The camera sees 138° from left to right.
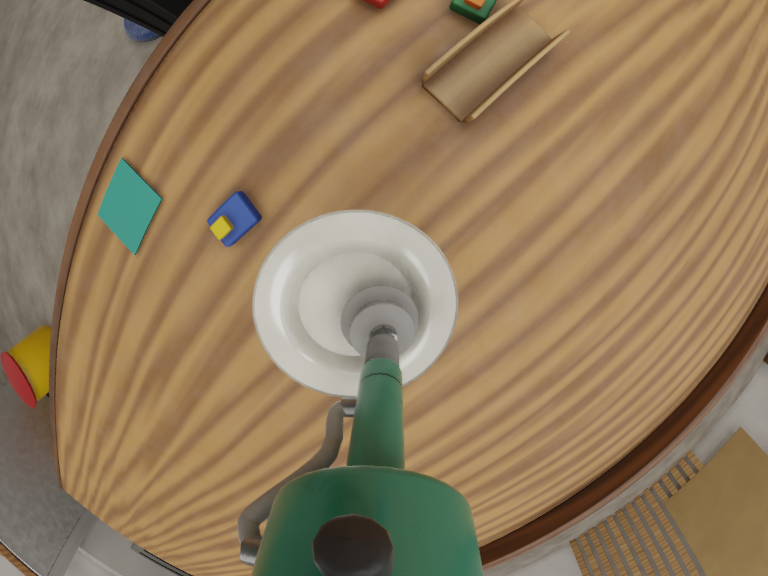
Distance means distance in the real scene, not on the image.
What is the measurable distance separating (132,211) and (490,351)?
1.593ft

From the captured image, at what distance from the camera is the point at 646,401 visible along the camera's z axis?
0.440 meters

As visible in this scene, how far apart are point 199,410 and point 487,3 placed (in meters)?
0.653

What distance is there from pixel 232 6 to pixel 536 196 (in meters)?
0.407

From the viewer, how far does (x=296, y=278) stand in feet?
0.564

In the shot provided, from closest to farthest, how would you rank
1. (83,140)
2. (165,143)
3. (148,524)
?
(165,143), (148,524), (83,140)

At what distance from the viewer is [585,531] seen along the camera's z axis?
93.94 inches

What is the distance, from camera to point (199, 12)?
22.0 cm

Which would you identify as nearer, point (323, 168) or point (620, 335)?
point (323, 168)

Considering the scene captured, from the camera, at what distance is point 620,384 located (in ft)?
1.366

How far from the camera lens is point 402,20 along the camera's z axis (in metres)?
0.244

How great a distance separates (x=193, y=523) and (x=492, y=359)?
0.873m

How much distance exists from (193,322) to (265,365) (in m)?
0.112

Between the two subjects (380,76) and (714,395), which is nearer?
(380,76)

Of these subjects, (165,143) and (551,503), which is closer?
(165,143)

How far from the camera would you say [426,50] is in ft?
0.842

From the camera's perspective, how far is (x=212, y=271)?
337mm

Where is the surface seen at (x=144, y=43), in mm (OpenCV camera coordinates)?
(-1079, -1101, 830)

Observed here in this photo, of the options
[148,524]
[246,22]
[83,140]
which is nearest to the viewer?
[246,22]

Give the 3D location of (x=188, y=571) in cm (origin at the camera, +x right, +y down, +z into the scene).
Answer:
(-87.4, 126.8, 81.6)

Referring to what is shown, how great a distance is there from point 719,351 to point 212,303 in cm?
97.2

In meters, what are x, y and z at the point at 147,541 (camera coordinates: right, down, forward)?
(-0.935, 1.003, 0.714)

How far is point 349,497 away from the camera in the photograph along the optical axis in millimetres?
51
